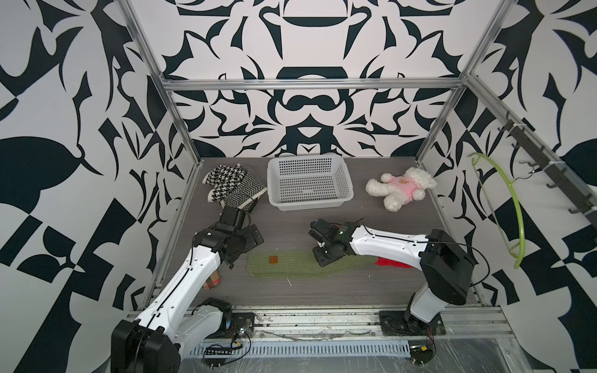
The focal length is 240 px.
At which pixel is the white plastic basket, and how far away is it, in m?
(293, 184), 1.113 m
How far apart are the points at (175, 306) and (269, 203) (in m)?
0.532
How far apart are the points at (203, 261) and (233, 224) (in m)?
0.141
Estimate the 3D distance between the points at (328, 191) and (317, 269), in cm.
36.3
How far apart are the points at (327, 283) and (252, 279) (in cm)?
27.3
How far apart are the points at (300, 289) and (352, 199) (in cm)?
39.2
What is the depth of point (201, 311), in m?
0.612
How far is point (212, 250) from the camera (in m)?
0.534
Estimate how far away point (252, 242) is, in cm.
72.6
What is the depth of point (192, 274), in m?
0.483
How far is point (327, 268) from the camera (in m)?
0.862
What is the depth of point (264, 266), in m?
0.862
